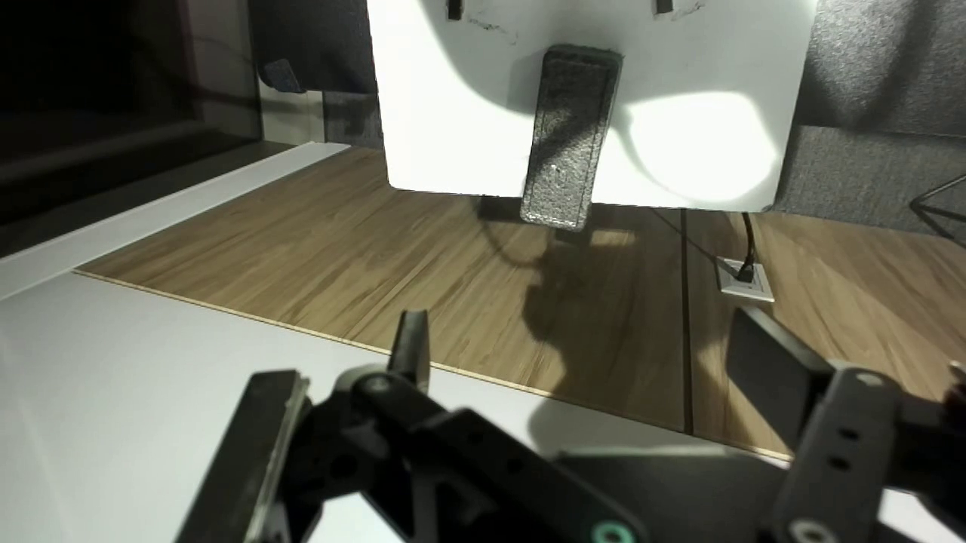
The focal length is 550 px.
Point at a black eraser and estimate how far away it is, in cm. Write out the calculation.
Position in the image: (570, 136)
Endpoints: (549, 226), (585, 46)
Span in the image = √((585 - 549)² + (226 - 46)²) = 184 px
Physical span ≈ 12.8 cm
Depth = focal length · physical span / span in the image = 550 · 12.8 / 184 = 38.3 cm
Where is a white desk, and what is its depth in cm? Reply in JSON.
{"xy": [131, 403], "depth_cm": 60.3}
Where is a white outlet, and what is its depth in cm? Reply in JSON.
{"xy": [758, 289], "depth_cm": 92.4}
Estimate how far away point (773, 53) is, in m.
0.344
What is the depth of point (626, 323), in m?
0.807
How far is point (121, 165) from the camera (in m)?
1.256
